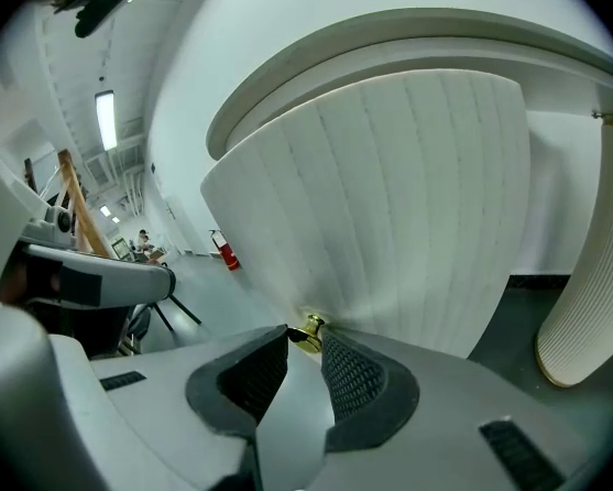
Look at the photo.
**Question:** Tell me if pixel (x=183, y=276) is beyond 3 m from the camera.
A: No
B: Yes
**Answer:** A

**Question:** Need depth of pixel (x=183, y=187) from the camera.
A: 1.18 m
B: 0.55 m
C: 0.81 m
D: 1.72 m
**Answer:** D

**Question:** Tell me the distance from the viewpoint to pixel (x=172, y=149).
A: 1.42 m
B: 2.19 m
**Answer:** A

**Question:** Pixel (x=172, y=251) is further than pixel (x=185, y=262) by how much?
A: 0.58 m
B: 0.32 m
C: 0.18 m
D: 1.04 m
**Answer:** D

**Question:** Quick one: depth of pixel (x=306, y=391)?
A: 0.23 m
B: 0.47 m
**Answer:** B

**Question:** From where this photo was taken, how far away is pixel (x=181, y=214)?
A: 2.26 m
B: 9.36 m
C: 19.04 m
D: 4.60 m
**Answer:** A

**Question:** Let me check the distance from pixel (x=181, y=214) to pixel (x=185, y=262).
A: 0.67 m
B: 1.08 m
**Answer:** B

